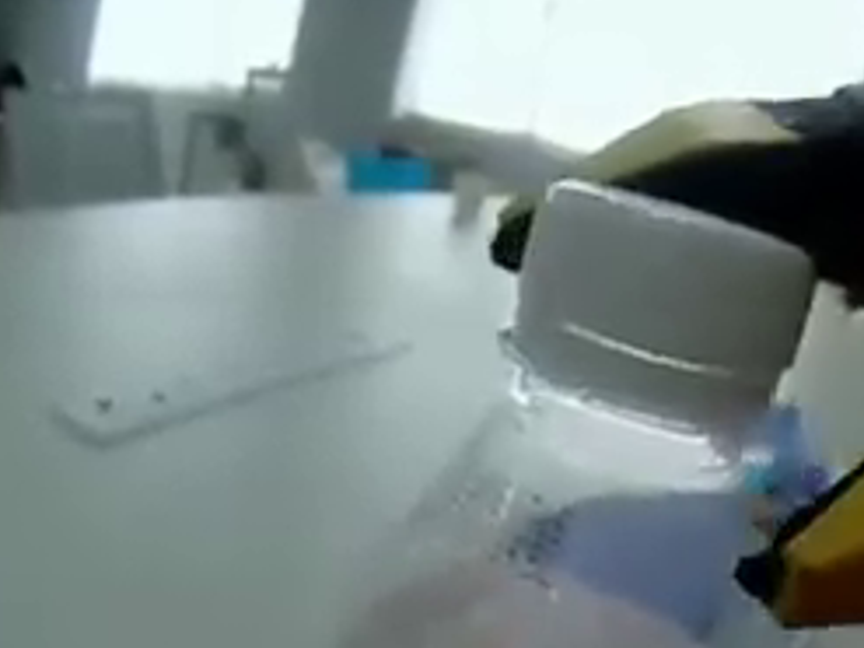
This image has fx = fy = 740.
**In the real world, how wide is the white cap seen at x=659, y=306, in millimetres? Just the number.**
19

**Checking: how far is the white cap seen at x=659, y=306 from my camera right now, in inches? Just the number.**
2.7

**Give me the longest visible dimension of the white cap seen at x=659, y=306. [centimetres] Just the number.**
3.0

